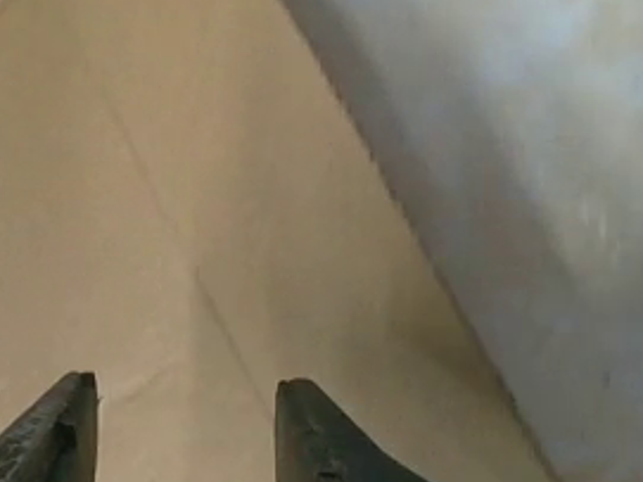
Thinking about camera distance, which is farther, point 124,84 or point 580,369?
point 124,84

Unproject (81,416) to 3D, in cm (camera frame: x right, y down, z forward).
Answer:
(-3.3, 2.4, 12.5)

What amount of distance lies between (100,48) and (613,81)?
0.11 metres

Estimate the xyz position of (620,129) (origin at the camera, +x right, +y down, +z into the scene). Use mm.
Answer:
(52, -19, 171)

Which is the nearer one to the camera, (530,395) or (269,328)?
(530,395)

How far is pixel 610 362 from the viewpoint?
174 mm

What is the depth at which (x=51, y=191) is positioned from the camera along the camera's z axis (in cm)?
22.9

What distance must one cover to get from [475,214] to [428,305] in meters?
0.02

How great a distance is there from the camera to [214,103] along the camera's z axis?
0.20 metres

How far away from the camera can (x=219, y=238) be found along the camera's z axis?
0.21 meters

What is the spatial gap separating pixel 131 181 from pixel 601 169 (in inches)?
4.09

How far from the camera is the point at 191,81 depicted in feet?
0.68

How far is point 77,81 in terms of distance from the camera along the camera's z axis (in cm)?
22.2

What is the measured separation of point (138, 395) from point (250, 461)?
0.03 m

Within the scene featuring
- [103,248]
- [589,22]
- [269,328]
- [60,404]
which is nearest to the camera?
[60,404]

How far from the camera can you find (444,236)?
18.7cm

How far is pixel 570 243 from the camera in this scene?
17.6 cm

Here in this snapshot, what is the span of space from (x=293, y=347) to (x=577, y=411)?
5.8 cm

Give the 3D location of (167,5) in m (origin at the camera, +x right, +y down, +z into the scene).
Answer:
(-0.035, -0.053, 0.208)

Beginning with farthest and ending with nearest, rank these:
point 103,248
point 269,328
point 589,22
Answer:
point 103,248 > point 269,328 > point 589,22

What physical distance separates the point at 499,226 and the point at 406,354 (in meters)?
0.03

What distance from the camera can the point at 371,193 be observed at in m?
0.19

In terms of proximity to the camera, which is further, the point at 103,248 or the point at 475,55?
the point at 103,248
